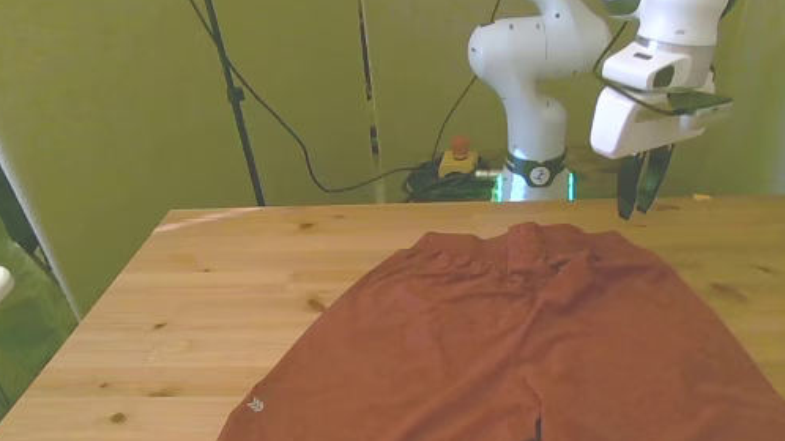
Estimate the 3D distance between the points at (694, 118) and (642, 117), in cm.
11.1
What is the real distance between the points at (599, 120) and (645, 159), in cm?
9.8
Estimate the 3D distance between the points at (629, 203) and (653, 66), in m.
0.182
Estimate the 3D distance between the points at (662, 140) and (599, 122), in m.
0.103
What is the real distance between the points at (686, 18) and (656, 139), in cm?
13.9
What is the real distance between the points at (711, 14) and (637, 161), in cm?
17.5
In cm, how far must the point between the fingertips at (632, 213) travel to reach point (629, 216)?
2.3
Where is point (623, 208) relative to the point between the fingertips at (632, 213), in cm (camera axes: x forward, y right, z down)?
-1.7, -1.7, -0.5
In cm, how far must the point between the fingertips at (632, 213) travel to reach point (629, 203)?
3.3
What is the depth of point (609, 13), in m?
0.740
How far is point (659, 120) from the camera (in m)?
0.716
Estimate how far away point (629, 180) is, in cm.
76.0
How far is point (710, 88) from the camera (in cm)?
75.6
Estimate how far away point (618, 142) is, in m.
0.679
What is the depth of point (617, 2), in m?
0.705
